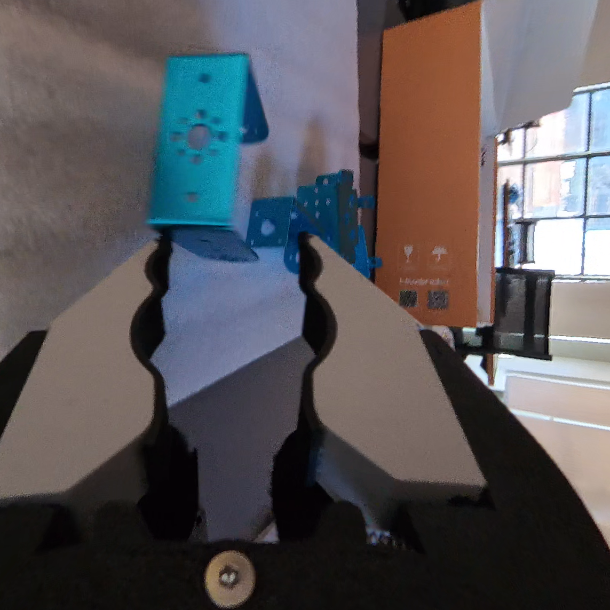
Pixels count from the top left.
**Question:** What's the distance from my viewpoint to the teal U-shaped metal bracket at (198, 140), in cm?
**Answer:** About 13.6 centimeters from the camera.

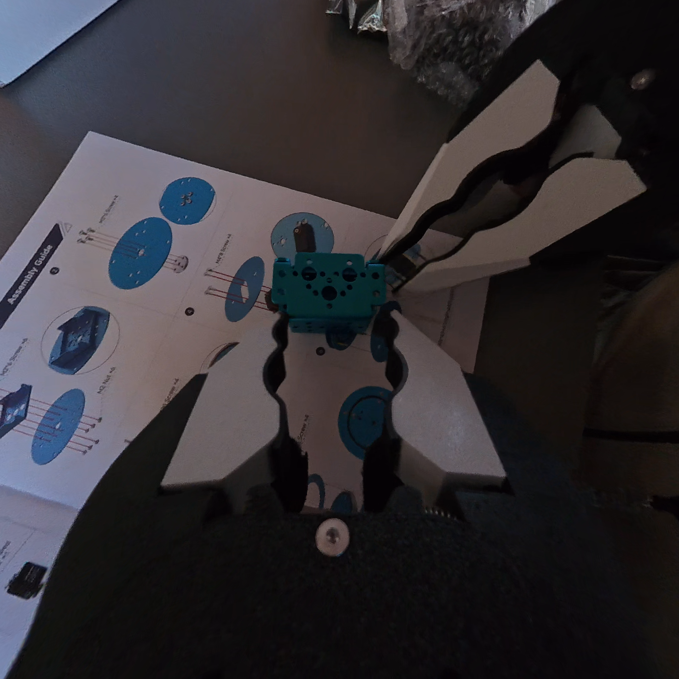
**Question:** What's the distance from my viewpoint to the teal perforated metal bracket at (327, 288), in cm?
**Answer:** About 14.8 centimeters from the camera.

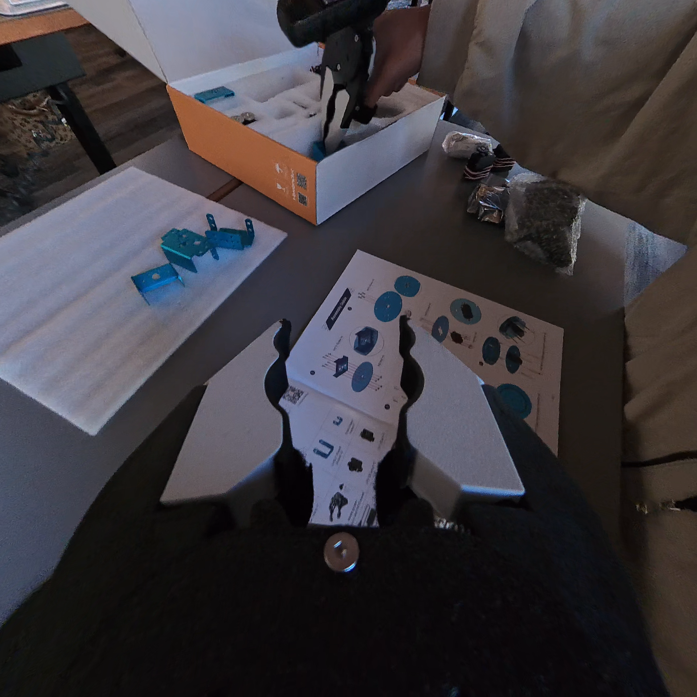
**Question:** What's the distance from my viewpoint to the open orange box at (241, 151), in cm?
**Answer:** About 41.2 centimeters from the camera.

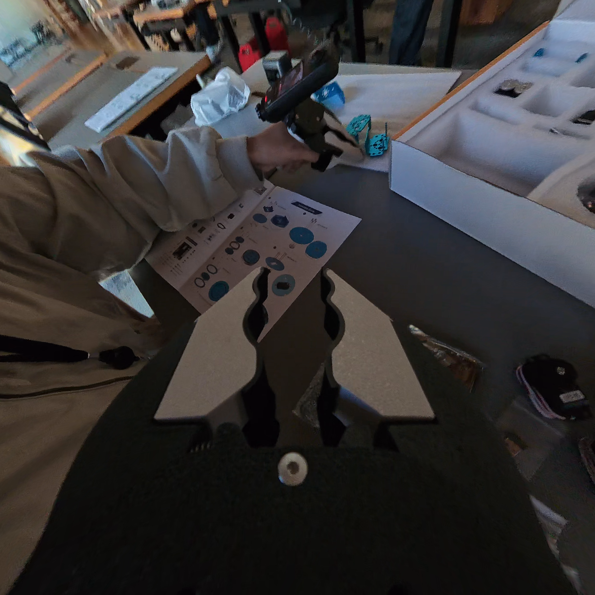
**Question:** What's the distance from my viewpoint to the printed parts sheet at (257, 238), in cm?
**Answer:** About 46.2 centimeters from the camera.

